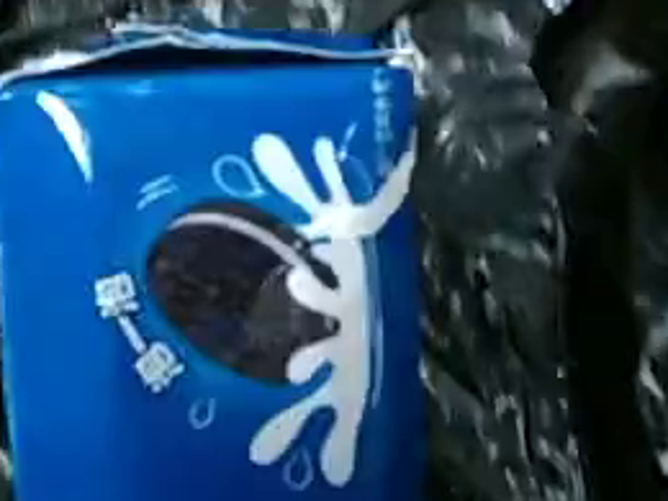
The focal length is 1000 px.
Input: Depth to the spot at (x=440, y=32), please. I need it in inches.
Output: 9.3 in from the camera.
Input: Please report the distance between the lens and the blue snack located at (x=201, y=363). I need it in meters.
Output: Roughly 0.102 m from the viewpoint.
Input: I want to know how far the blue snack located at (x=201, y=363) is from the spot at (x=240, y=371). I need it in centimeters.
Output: The distance is about 0.4 cm.
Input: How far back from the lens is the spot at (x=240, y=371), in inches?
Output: Around 4.0 in.
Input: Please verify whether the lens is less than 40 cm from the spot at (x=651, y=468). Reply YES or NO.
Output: YES
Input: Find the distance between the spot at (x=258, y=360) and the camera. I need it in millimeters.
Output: It's 101 mm away.
